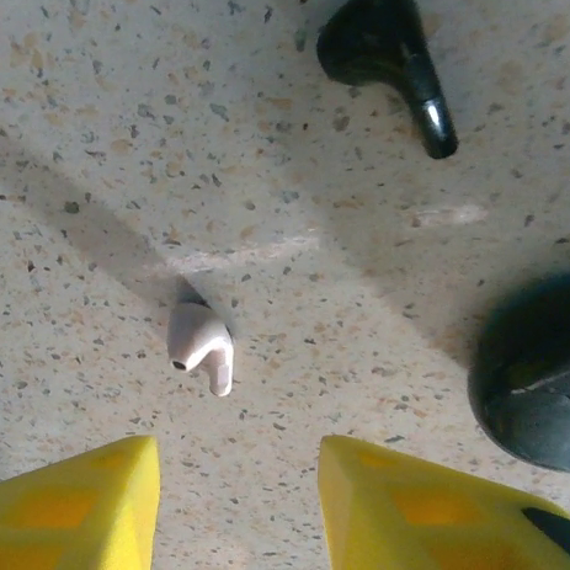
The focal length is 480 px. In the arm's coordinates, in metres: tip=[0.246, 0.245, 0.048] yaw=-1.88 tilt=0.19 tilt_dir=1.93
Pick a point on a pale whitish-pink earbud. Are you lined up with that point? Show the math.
Pale whitish-pink earbud: pixel (202, 345)
Going straight down, the gripper lands at: (259, 331)
Gap right in the picture ≈ -0.013 m
Gap up in the picture ≈ 0.001 m
Picture right, in the arm's axes = (cos(yaw), sin(yaw)) = (cos(-1.88), sin(-1.88)) = (-0.304, -0.953)
Picture up, in the arm's axes = (-sin(yaw), cos(yaw)) = (0.953, -0.304)
Move = gap right · picture right + gap up · picture up = -0.013 · (-0.304, -0.953) + 0.001 · (0.953, -0.304) = (0.005, 0.012) m
New position = tip + move = (0.246, 0.245) + (0.005, 0.012) = (0.251, 0.257) m
Distance to move = √(0.005² + 0.012²) = 0.013 m
Lined up (within 0.02 m)? 0.013 < 0.02, so yes
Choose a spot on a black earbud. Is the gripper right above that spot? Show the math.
Black earbud: pixel (389, 56)
Going straight down, the gripper lands at: (259, 331)
Gap right in the picture ≈ 0.020 m
Gap up in the picture ≈ 0.067 m
Picture right, in the arm's axes = (cos(yaw), sin(yaw)) = (cos(-1.88), sin(-1.88)) = (-0.304, -0.953)
Picture up, in the arm's axes = (-sin(yaw), cos(yaw)) = (0.953, -0.304)
Move = gap right · picture right + gap up · picture up = 0.020 · (-0.304, -0.953) + 0.067 · (0.953, -0.304) = (0.058, -0.039) m
New position = tip + move = (0.246, 0.245) + (0.058, -0.039) = (0.304, 0.206) m
Distance to move = √(0.058² + (-0.039)²) = 0.070 m
Lined up (within 0.02 m)? 0.070 ≥ 0.02, so no
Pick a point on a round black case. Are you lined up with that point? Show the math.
Round black case: pixel (555, 371)
Going straight down, the gripper lands at: (259, 331)
Gap right in the picture ≈ 0.061 m
Gap up in the picture ≈ 0.011 m, ignoring height (the point only appears below the landing spot because of the viewpoint)
Picture right, in the arm's axes = (cos(yaw), sin(yaw)) = (cos(-1.88), sin(-1.88)) = (-0.304, -0.953)
Picture up, in the arm's axes = (-sin(yaw), cos(yaw)) = (0.953, -0.304)
Move = gap right · picture right + gap up · picture up = 0.061 · (-0.304, -0.953) + 0.011 · (0.953, -0.304) = (-0.008, -0.061) m
New position = tip + move = (0.246, 0.245) + (-0.008, -0.061) = (0.238, 0.184) m
Distance to move = √((-0.008)² + (-0.061)²) = 0.062 m
Lined up (within 0.02 m)? 0.062 ≥ 0.02, so no
